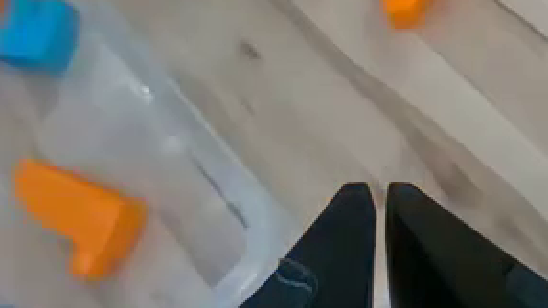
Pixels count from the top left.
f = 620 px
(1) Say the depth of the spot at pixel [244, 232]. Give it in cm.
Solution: Approx. 43.2 cm.
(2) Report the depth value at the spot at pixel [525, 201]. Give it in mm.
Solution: Approx. 372 mm.
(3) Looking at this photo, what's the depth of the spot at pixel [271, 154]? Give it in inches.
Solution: Approx. 17.2 in.
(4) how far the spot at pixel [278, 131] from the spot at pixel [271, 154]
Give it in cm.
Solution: Approx. 1.7 cm.
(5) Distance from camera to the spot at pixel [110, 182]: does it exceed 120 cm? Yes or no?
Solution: No.
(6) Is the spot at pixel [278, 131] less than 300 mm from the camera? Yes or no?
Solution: No.
